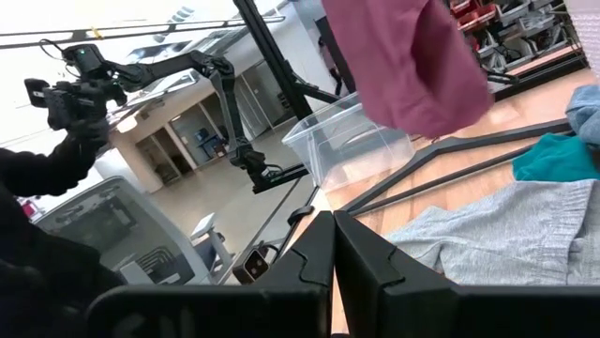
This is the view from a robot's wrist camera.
- To aim at the grey cloth at (x=519, y=239), where should the TCP go, across and up or down?
- Right 19.3 centimeters, down 10.2 centimeters
- Is the teal cloth at (x=557, y=161) beyond where the jaws end up after a 10 centimeters advance along their pointing direction? (Y/N)
- Y
- For this image, determine the depth of the grey cloth at (x=519, y=239).
- About 27.7 centimeters
